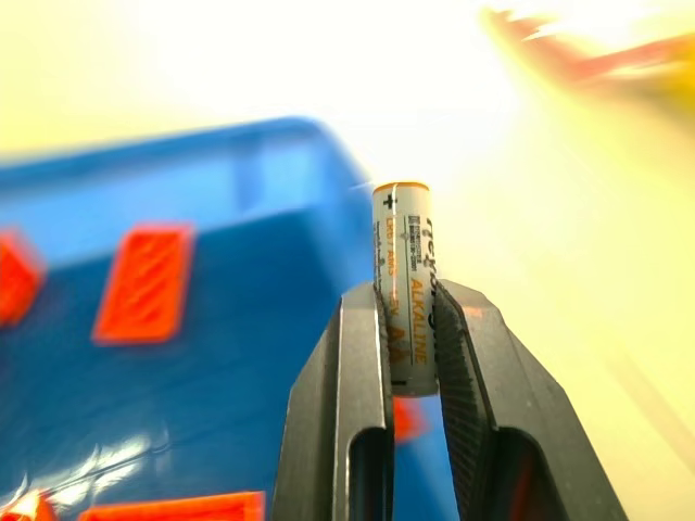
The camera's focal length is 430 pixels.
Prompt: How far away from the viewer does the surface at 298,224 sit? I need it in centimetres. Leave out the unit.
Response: 24.3

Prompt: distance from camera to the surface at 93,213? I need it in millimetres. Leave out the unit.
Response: 199

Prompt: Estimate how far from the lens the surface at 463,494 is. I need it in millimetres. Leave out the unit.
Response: 68

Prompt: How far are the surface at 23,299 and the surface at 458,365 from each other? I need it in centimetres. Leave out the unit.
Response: 21.0

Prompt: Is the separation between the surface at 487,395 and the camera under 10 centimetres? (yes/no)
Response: Yes

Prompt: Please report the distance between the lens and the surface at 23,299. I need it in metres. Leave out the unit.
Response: 0.197

